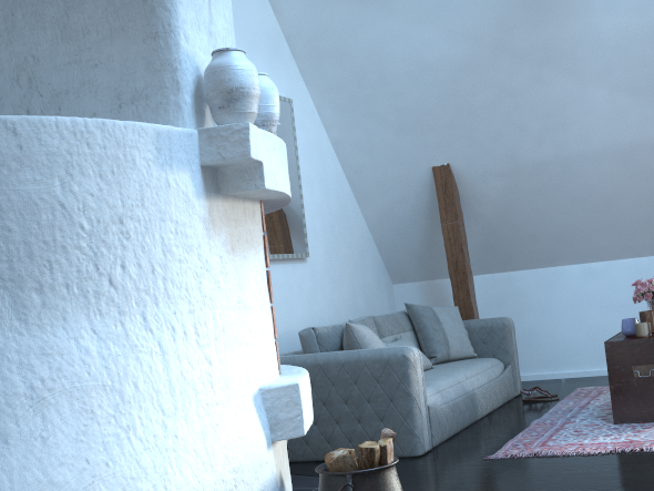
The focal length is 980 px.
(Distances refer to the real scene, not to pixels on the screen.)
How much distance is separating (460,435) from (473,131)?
2.60 meters

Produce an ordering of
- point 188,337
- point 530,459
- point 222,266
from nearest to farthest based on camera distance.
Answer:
point 188,337
point 222,266
point 530,459

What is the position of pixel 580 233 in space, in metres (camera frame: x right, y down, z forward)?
(2.08, -0.10, 7.95)

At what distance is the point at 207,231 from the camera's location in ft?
11.4

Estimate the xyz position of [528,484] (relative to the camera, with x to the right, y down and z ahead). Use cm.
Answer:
(91, 109, 441)

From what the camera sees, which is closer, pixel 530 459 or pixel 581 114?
pixel 530 459

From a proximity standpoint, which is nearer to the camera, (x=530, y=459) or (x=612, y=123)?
(x=530, y=459)

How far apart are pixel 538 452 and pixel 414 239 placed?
361 cm

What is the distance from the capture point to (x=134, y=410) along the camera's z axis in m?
2.96

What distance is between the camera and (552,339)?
826cm

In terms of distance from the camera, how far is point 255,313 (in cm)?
376

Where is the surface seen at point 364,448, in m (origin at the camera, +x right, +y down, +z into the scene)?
(0.14, 0.76, 3.66)

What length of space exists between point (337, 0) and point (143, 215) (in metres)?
4.32

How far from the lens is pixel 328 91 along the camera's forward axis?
25.1ft

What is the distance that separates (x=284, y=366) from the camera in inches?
178

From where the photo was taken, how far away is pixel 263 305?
12.7 feet

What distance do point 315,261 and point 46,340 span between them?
4.66 meters

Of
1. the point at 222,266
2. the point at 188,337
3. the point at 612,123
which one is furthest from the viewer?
the point at 612,123

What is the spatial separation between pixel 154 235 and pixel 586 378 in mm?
5627

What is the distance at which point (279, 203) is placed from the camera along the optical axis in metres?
4.21

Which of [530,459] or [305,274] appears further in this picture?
[305,274]

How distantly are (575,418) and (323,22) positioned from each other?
3381 millimetres

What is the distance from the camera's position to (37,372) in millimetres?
2808
